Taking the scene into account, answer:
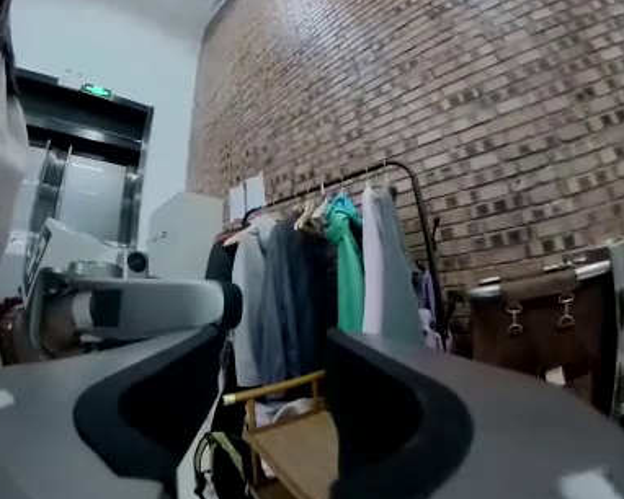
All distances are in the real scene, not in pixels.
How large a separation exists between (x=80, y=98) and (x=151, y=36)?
1291 mm

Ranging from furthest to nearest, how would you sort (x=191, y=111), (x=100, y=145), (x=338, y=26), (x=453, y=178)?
(x=191, y=111) > (x=100, y=145) > (x=338, y=26) > (x=453, y=178)

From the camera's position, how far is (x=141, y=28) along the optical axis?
1.838 metres

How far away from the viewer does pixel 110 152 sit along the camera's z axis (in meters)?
1.796

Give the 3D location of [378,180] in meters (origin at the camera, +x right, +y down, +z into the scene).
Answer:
(0.274, -0.276, 0.978)

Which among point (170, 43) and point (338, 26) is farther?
point (170, 43)

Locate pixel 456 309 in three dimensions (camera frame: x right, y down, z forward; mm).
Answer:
(561, 238, 917)

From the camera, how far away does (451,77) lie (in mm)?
883

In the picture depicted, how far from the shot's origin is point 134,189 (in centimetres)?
195.4

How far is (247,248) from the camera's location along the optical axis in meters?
1.040

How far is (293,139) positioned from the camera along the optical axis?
1446 millimetres

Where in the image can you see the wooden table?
(304, 452)

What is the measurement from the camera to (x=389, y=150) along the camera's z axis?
1.085m

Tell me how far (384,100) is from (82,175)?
99.36 inches

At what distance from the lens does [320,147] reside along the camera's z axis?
132.1 cm

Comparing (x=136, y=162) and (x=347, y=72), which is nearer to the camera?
(x=347, y=72)

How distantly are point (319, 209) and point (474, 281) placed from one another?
65.0 cm

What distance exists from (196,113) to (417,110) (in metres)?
2.430
